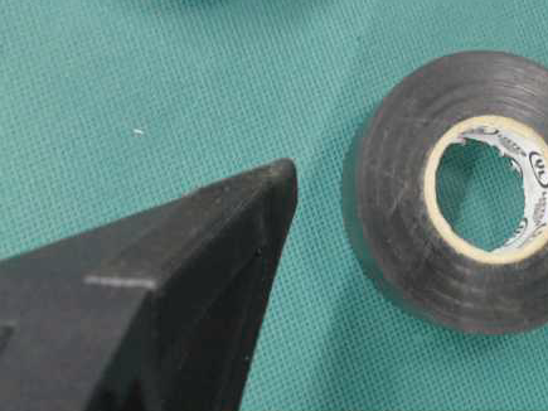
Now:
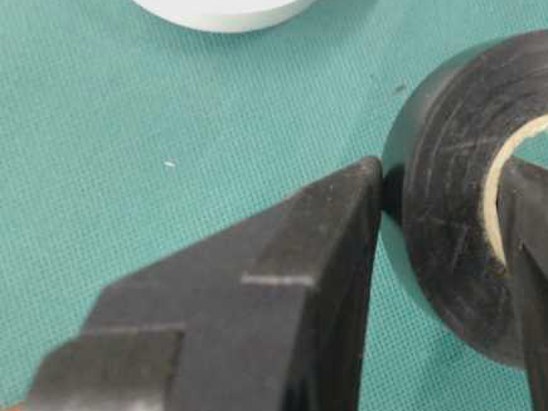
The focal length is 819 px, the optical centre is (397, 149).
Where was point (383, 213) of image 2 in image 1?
moved
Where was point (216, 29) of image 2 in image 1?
out of view
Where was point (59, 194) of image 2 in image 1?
[19, 163]
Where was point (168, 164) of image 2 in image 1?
[137, 131]
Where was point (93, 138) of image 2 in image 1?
[56, 103]
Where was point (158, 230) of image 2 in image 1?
[126, 202]
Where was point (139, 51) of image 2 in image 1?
[106, 11]
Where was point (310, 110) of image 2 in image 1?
[292, 74]
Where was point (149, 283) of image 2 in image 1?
on the gripper
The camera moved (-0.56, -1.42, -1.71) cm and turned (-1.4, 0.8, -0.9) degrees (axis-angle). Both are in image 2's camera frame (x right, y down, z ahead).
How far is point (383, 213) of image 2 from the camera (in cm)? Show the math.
Same point in image 1: it moved, so can't triangulate
Depth ≈ 16.2 cm
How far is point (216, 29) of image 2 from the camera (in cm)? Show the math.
Same point in image 1: out of view, so can't triangulate
Depth ≈ 21.7 cm
